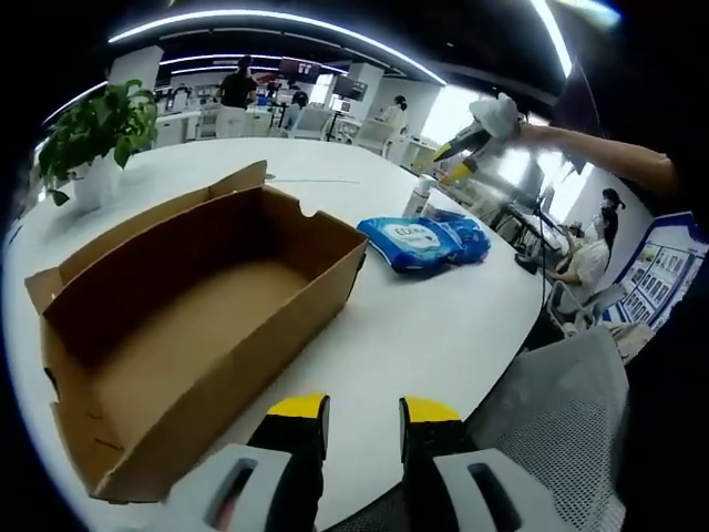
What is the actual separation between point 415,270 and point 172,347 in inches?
13.55

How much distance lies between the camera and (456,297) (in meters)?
0.350

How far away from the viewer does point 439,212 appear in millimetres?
462

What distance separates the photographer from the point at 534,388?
22.1cm

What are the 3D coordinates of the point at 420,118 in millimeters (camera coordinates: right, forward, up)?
(1185, 3907, 3650)

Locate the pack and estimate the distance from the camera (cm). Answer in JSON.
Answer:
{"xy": [422, 241], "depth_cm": 36.6}

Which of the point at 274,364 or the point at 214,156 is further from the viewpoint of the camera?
the point at 214,156

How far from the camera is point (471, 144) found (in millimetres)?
350

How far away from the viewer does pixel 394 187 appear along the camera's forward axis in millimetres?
682

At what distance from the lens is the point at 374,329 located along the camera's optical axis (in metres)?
0.257

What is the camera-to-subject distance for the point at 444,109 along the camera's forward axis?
3.519m

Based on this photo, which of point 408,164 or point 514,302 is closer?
point 514,302

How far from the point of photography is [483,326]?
320 millimetres

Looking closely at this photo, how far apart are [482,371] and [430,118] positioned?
5264mm

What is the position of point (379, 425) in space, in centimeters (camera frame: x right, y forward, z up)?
(1.3, 17.9, -11.8)

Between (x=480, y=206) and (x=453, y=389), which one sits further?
(x=480, y=206)

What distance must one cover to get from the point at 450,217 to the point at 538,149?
256 mm

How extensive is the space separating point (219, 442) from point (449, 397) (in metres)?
0.221
